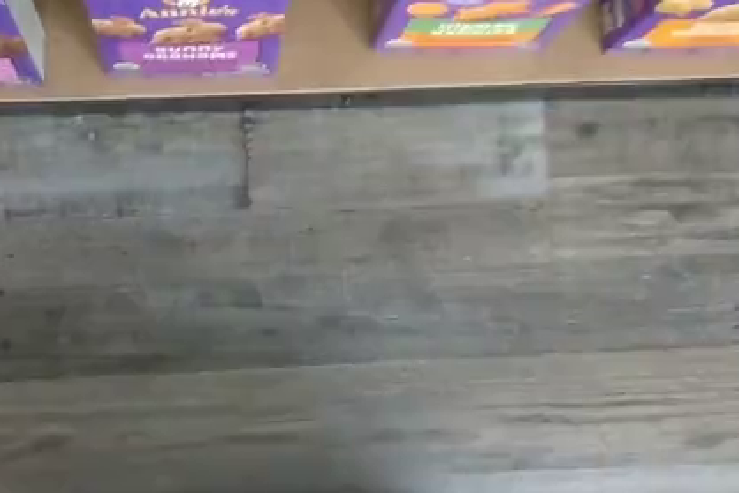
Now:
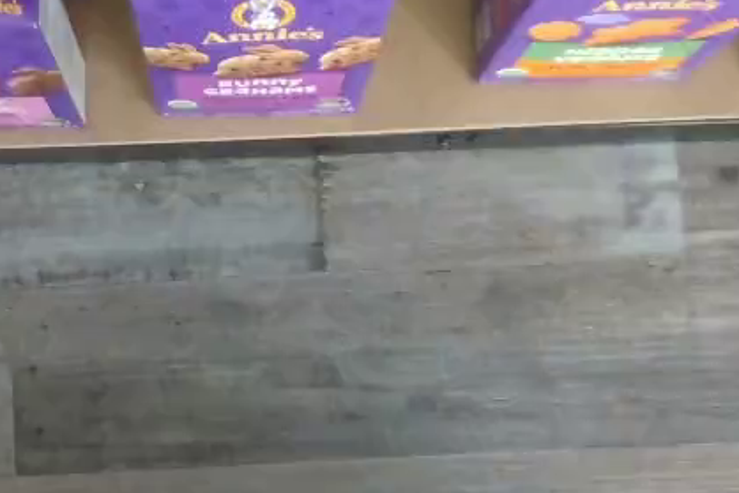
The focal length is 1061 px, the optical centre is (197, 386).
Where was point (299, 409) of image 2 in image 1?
[227, 326]
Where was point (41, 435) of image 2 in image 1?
[9, 348]
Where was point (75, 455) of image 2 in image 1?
[37, 365]
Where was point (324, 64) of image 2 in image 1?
[240, 35]
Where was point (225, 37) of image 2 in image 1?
[157, 13]
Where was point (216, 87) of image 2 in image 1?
[153, 52]
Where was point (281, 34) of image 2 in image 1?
[203, 11]
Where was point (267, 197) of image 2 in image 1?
[201, 146]
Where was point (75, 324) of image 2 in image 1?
[37, 254]
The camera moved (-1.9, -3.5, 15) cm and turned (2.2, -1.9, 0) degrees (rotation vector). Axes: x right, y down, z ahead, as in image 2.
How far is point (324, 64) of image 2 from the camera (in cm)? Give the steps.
Match in image 1: (240, 35)
Lens distortion: small
Corrected for the turn = (240, 35) rotated by (-2.2, 1.9, 0) degrees = (275, 79)
Shift in x = 275 - 324 = -49 px
Pixels from centre = 275 - 197 = 78 px
Depth = (focal length · move right - pixels from centre · move ahead) / shift = (1061 · (-1.9) - 78 · 15) / (-49) = (-2015.9 - 1170) / (-49) = -3185.9 / (-49) = 65.0 cm
